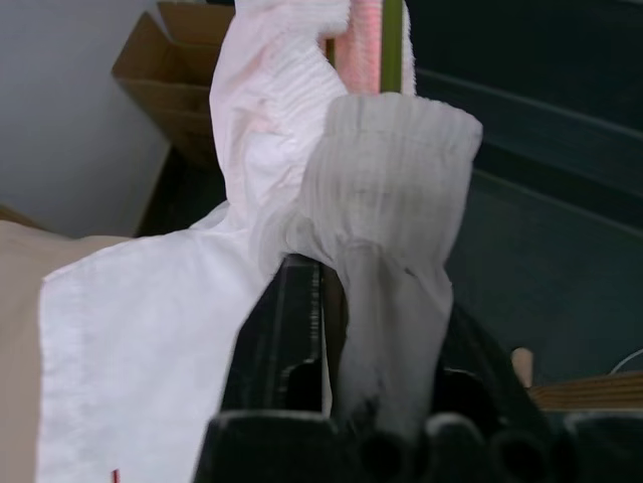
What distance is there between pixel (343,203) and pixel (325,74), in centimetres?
6.7 centimetres

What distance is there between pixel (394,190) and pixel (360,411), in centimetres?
3.5 centimetres

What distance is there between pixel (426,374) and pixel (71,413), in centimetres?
30.6 centimetres

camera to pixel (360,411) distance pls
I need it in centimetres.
6.1 centimetres

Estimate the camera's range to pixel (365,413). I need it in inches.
2.4 inches

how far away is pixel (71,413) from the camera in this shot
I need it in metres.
0.278 metres

